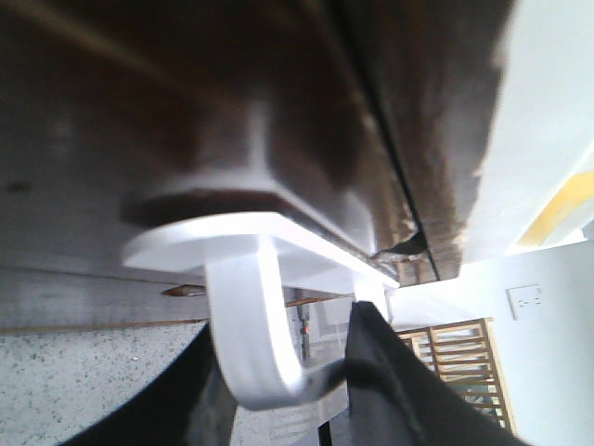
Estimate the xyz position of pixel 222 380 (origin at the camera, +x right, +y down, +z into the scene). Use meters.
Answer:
(-0.014, 0.033, 0.087)

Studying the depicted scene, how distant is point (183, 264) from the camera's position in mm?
90

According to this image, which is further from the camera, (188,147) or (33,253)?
(33,253)

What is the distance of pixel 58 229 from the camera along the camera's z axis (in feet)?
0.264

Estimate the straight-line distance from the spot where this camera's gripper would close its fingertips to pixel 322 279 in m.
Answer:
0.025

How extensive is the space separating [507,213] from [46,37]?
135 millimetres

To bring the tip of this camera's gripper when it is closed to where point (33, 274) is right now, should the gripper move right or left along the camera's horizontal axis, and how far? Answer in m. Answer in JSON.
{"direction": "left", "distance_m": 0.061}

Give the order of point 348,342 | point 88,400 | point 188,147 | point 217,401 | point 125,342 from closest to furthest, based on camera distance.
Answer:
point 188,147 → point 217,401 → point 348,342 → point 88,400 → point 125,342

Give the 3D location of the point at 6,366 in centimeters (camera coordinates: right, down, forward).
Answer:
(-13.8, 7.6, 21.8)

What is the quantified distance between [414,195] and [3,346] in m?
0.214

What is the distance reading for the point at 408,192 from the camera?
10.0 centimetres

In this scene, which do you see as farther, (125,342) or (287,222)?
(125,342)

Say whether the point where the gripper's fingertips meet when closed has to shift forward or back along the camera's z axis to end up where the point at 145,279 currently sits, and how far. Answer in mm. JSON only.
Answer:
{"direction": "forward", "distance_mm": 24}

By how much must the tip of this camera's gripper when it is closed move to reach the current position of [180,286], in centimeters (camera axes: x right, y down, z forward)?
(-4.3, -0.3, 5.4)

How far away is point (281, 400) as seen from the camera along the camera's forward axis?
82mm

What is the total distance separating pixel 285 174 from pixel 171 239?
23 millimetres

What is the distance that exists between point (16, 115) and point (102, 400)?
27.0 centimetres

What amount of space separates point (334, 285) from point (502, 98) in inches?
4.12

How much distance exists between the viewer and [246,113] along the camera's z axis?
0.054 metres

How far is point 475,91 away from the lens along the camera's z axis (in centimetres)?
6.1

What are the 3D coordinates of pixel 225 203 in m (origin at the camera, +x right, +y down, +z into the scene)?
(-0.013, 0.000, 0.082)

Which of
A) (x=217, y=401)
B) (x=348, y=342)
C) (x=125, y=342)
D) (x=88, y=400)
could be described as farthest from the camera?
(x=125, y=342)

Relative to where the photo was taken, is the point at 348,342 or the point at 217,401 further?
the point at 348,342

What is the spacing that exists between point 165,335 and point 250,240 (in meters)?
0.291

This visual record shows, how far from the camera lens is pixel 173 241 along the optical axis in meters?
0.078

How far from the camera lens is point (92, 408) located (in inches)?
10.37

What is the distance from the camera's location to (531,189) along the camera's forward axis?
119 mm
